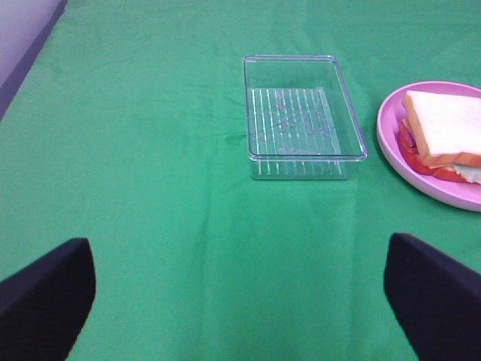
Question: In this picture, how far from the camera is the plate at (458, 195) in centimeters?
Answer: approximately 40.6 cm

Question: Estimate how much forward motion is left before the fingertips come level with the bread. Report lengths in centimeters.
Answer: approximately 33.8 cm

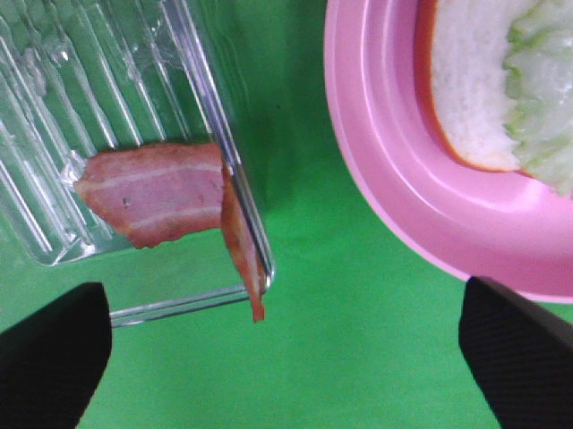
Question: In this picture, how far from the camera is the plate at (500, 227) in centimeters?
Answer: approximately 19.4 cm

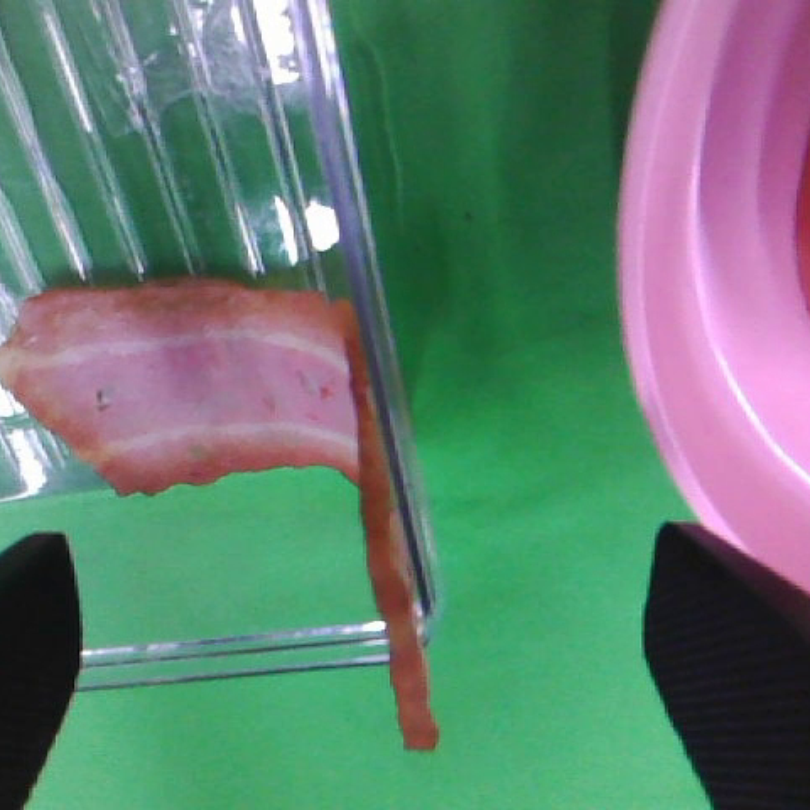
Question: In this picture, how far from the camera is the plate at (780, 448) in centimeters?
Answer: approximately 16.0 cm

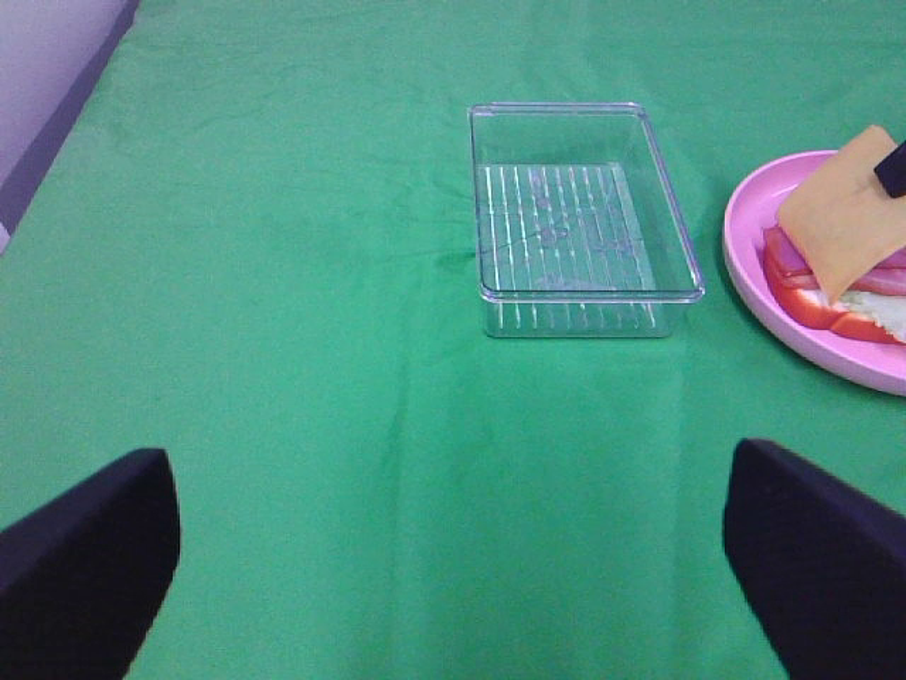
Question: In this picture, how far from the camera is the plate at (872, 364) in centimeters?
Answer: approximately 40.4 cm

